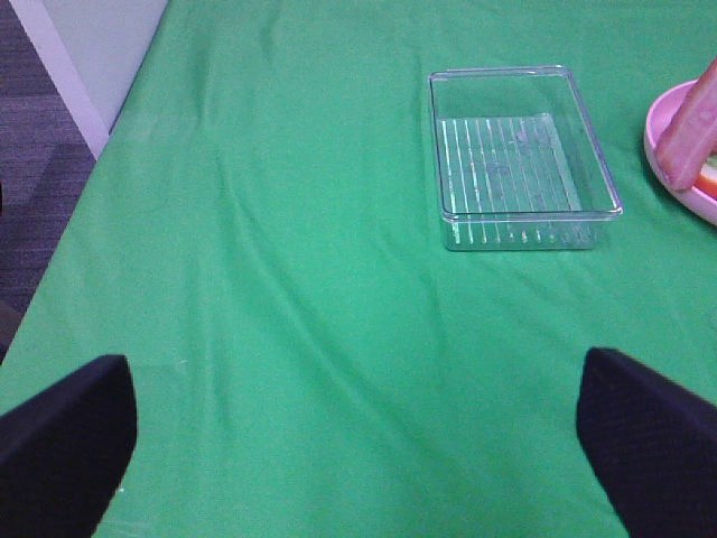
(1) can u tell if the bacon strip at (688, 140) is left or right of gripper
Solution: Hmm, right.
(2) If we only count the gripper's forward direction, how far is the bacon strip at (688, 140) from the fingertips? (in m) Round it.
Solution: Close to 0.32 m.
